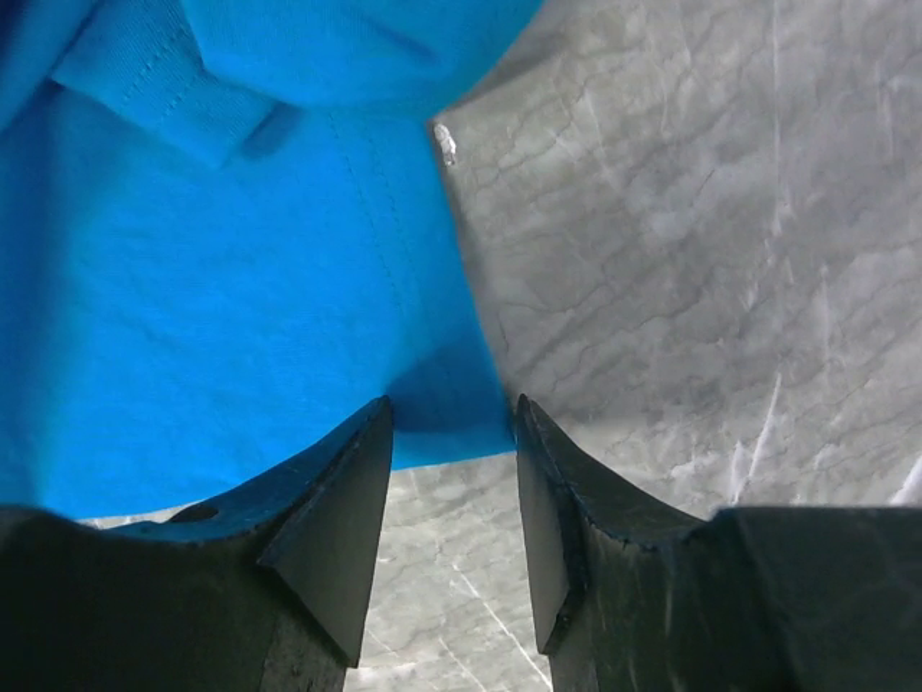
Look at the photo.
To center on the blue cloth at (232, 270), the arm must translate left.
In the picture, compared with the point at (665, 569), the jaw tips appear higher.
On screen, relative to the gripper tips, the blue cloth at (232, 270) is higher.
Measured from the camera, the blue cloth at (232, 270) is 0.139 m away.
